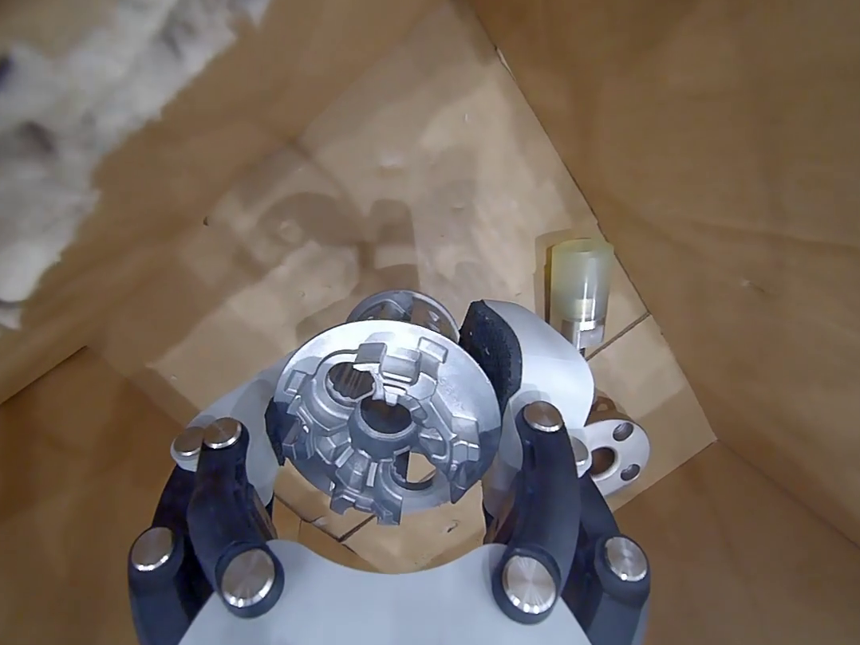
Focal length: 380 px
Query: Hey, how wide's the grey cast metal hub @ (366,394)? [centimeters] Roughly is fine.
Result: 5 cm
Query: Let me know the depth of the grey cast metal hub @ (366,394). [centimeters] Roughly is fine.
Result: 10 cm
